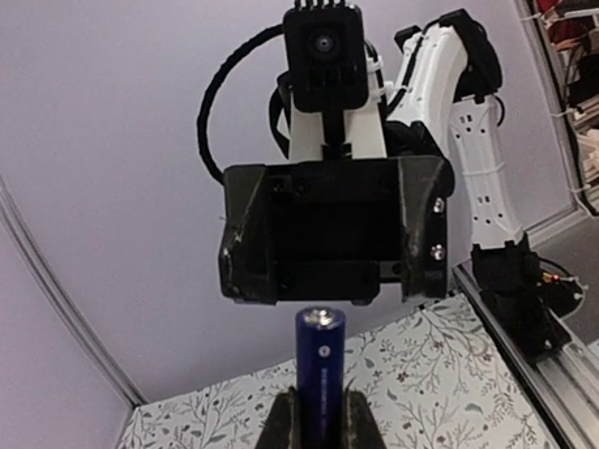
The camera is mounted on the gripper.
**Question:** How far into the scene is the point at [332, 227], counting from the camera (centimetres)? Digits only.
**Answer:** 21.6

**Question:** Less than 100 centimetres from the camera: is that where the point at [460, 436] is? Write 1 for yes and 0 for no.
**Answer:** 1

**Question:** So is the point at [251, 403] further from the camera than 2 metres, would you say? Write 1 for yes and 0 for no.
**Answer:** 0

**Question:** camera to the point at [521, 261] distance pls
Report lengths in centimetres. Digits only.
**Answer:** 52.3

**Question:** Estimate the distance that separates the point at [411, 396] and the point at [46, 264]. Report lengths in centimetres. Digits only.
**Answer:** 73.4

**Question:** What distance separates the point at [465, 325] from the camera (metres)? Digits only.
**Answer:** 0.664

